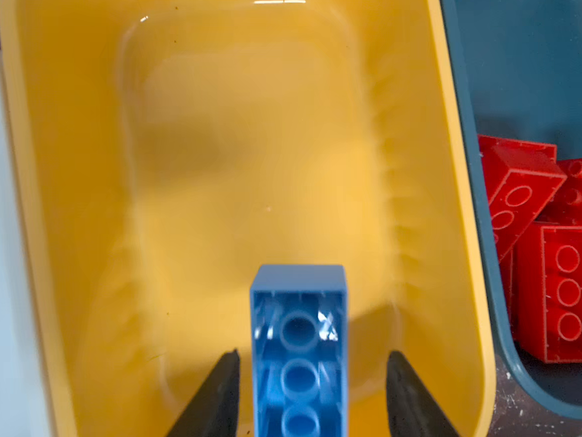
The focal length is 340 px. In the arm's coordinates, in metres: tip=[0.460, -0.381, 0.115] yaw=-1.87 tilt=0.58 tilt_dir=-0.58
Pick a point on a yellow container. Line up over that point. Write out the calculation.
Yellow container: at (14, 98)
Going straight down, the gripper lands at: (309, 375)
Error right in the image ≈ -0.094 m
Error up in the image ≈ 0.079 m
Image right, in the arm's axes = (cos(yaw), sin(yaw)) = (cos(-1.87), sin(-1.87)) = (-0.295, -0.956)
Image up, in the arm's axes = (-sin(yaw), cos(yaw)) = (0.956, -0.295)
Move = error right × image right + error up × image up = -0.094 × (-0.295, -0.956) + 0.079 × (0.956, -0.295) = (0.103, 0.067) m
New position = tip + move = (0.460, -0.381) + (0.103, 0.067) = (0.563, -0.314) m
Distance to move = √(0.103² + 0.067²) = 0.123 m
Already lined up (within 0.02 m)? 0.123 ≥ 0.02, so no
